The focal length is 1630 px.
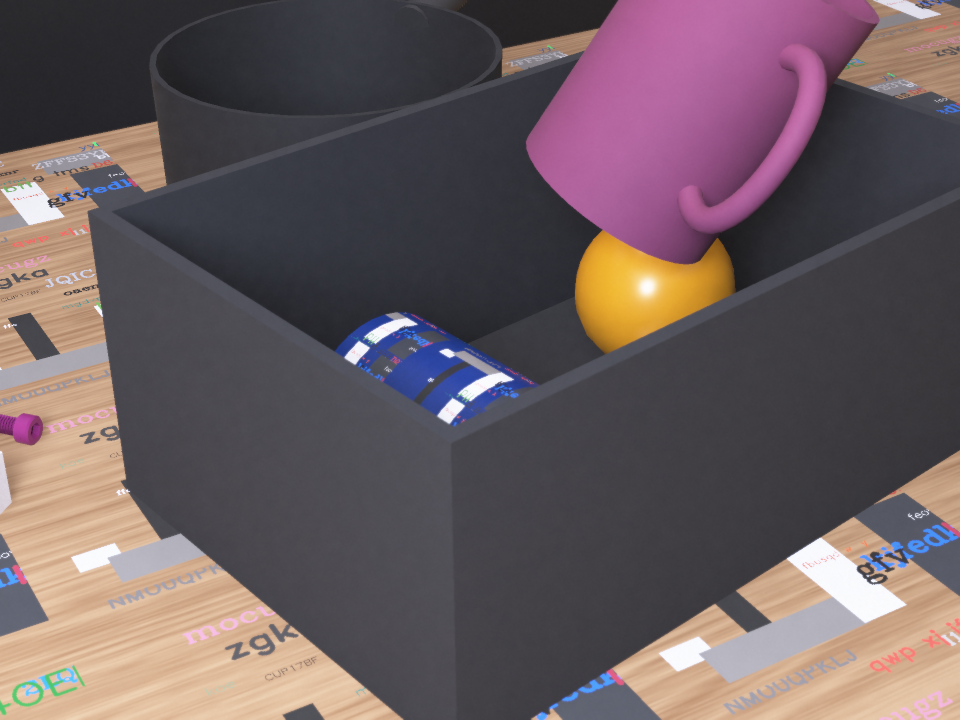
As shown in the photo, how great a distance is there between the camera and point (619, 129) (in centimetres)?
60.5

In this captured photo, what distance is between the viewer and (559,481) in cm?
48.7

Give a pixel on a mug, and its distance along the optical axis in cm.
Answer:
[692,113], 59.5 cm

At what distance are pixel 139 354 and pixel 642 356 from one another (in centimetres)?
19.6

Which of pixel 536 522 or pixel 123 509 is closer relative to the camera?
pixel 536 522

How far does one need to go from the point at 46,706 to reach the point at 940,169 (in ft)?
1.297

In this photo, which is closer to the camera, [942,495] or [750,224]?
[942,495]

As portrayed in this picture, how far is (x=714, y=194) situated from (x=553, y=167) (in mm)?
62

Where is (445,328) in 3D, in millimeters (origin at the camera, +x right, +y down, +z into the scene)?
(-15, -14, 716)

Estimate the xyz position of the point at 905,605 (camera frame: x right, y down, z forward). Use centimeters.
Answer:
(15.0, 8.6, 57.4)

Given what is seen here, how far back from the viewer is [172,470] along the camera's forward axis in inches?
23.60

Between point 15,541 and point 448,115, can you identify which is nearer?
point 15,541

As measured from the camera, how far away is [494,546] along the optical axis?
0.478m

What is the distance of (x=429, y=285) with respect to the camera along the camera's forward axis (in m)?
0.699

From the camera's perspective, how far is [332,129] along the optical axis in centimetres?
72.1

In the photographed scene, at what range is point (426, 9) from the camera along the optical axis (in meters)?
0.849

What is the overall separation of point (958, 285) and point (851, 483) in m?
0.083

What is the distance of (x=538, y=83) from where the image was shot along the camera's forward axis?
69.6 centimetres
